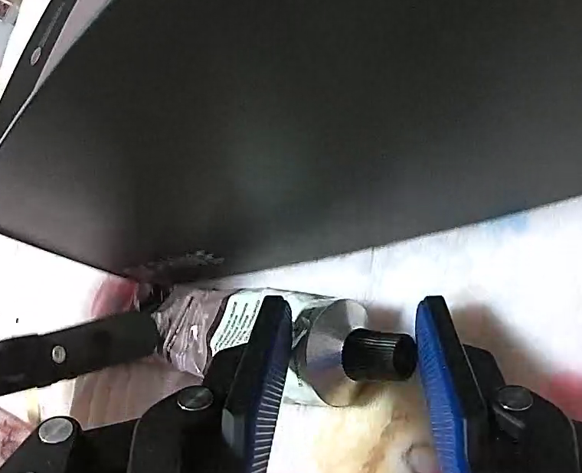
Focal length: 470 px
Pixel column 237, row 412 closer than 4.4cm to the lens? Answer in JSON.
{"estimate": false}
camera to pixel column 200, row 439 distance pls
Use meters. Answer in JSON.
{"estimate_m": 0.079}
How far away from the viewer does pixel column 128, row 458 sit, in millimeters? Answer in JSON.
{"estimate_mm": 75}
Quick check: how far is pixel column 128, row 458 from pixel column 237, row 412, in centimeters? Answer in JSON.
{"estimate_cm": 2.3}
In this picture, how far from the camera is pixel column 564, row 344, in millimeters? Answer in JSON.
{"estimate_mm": 94}
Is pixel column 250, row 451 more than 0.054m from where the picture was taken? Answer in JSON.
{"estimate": true}
